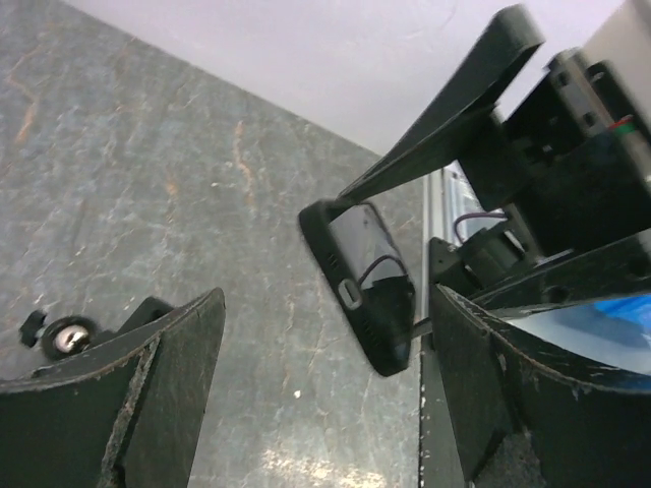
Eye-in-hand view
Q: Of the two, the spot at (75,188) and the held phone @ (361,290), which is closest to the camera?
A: The held phone @ (361,290).
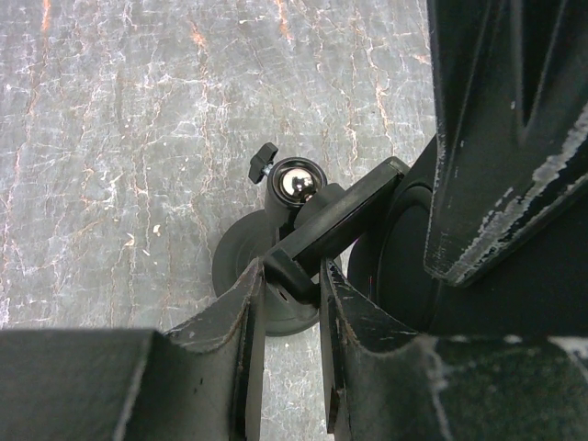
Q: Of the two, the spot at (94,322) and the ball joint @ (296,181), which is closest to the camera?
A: The ball joint @ (296,181).
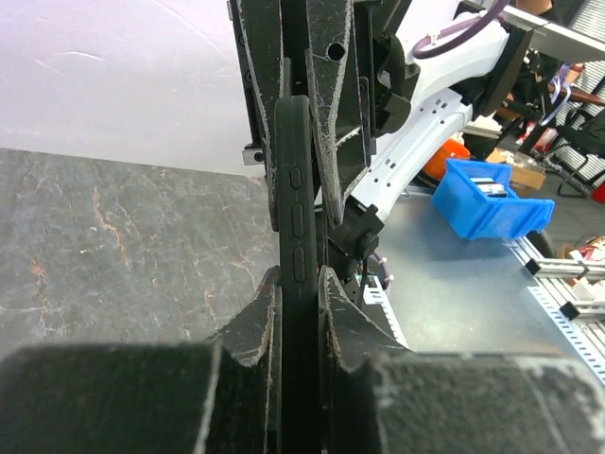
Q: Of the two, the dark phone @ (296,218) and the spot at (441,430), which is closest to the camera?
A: The spot at (441,430).
